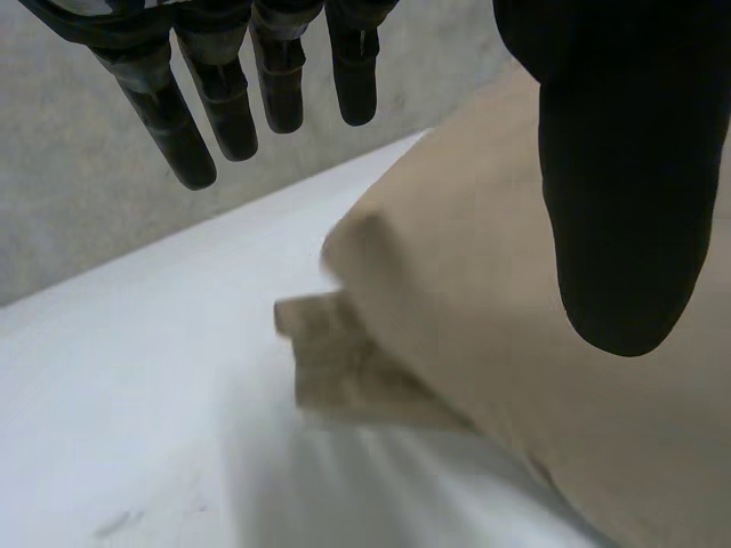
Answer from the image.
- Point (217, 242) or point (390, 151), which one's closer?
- Point (217, 242).
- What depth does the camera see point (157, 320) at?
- Roughly 0.485 metres.
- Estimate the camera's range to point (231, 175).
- Roughly 0.759 metres.
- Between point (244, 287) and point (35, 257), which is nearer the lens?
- Point (244, 287).
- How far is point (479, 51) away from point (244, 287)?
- Roughly 0.673 metres.
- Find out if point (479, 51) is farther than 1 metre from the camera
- No.
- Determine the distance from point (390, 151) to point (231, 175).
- Roughly 0.285 metres.
